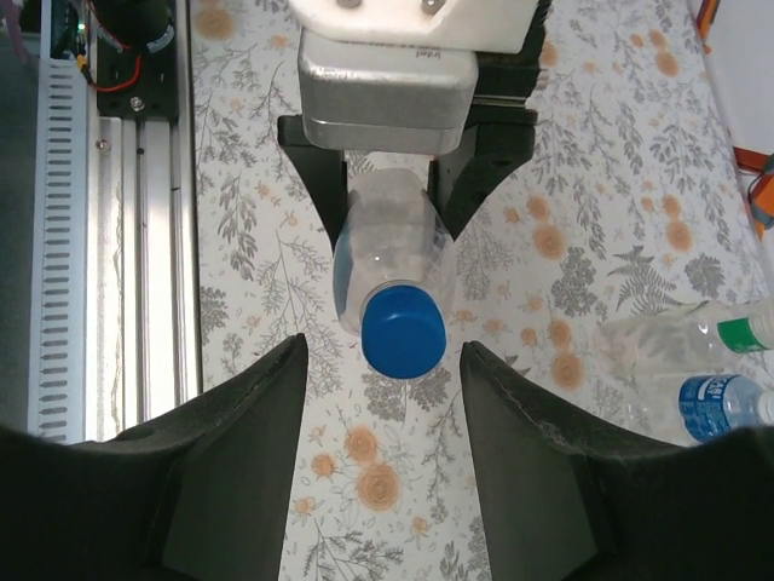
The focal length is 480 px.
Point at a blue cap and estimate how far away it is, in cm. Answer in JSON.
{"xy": [405, 331], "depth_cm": 16.4}
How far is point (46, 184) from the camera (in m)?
0.423
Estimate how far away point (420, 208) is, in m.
0.221
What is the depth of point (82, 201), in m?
0.427
